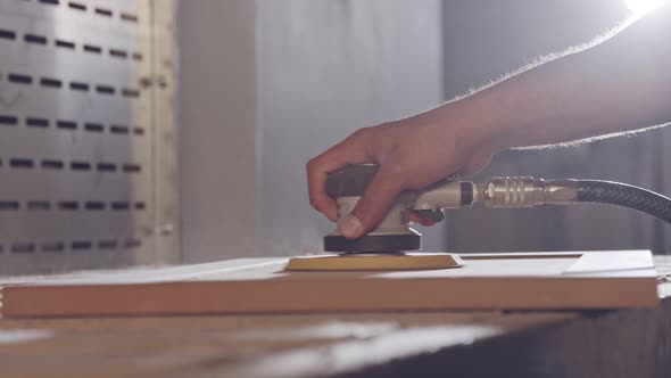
(1) To pick up the metal hose coupling located at column 527, row 191, how wide is it across (m)?
Solution: 0.03 m
(2) Let me know the length of the yellow sandpaper disc located at column 375, row 262.
a: 0.20 m
b: 0.14 m
Solution: b
(3) Length of the metal hose coupling located at column 527, row 191?
a: 0.15 m
b: 0.06 m
c: 0.25 m
d: 0.09 m
Solution: d
